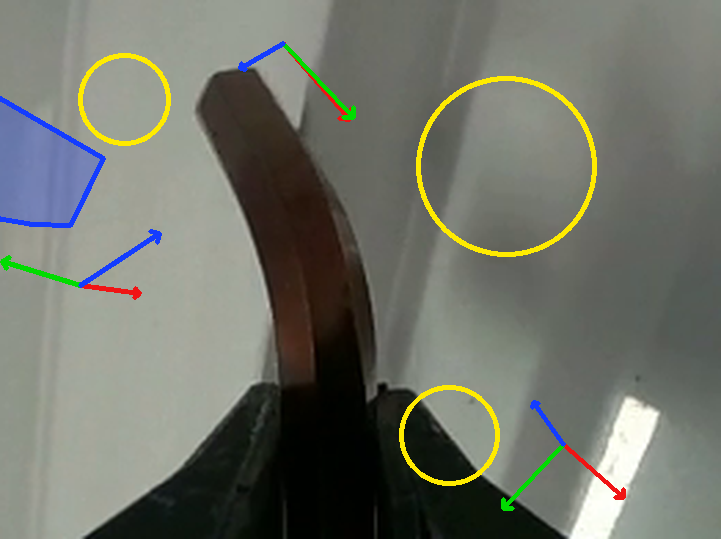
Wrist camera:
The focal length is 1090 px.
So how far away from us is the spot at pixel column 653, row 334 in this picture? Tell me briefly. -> About 15 centimetres from the camera.
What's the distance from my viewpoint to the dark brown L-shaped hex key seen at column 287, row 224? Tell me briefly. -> Around 13 centimetres.
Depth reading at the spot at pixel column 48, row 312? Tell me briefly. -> 23 centimetres from the camera.
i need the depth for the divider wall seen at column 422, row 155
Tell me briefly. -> Somewhere near 17 centimetres.
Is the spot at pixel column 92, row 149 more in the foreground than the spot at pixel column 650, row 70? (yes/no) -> No
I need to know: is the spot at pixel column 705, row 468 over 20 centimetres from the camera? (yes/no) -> No
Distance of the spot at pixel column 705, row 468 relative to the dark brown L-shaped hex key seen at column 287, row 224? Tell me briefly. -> Estimated: 7 centimetres.
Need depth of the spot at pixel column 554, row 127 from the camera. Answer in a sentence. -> The spot at pixel column 554, row 127 sits about 15 centimetres away.
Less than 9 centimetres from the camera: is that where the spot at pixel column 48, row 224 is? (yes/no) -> No
